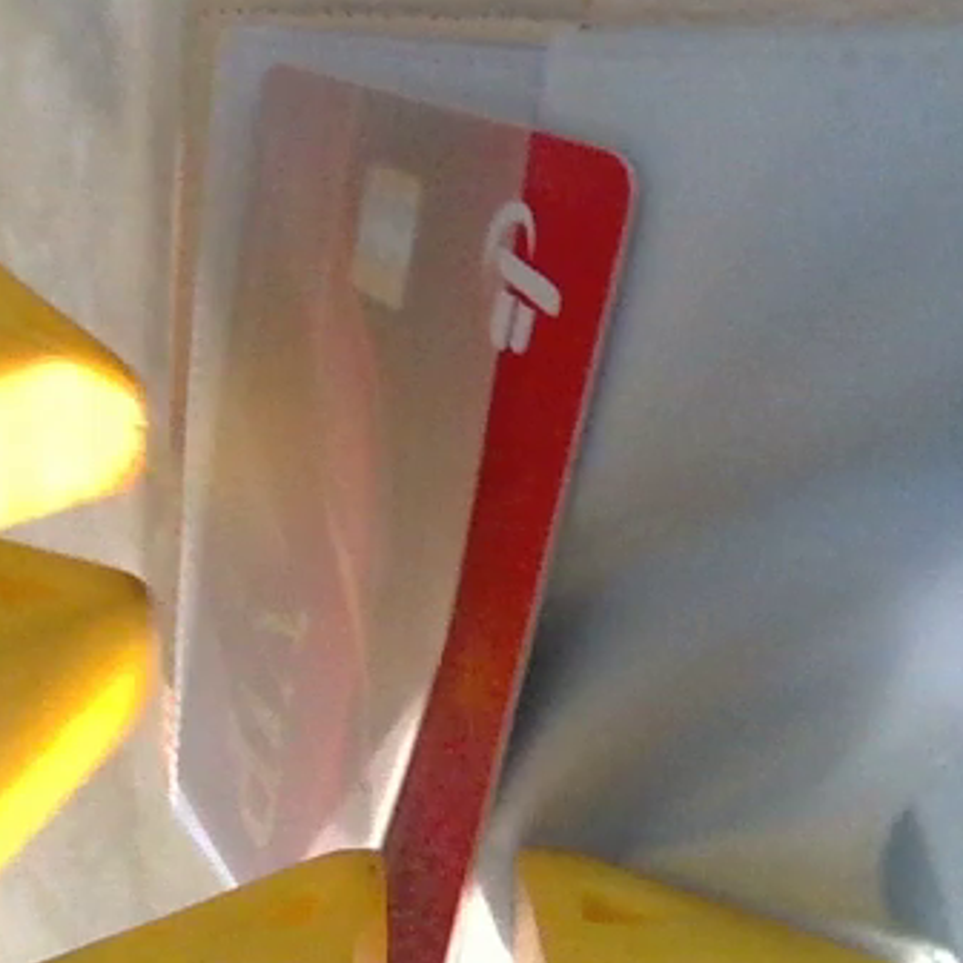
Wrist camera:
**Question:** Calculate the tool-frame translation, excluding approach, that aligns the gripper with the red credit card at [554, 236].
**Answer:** 0.3in right and 2.1in up.

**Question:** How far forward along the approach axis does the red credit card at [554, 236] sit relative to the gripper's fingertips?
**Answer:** 0.4in.

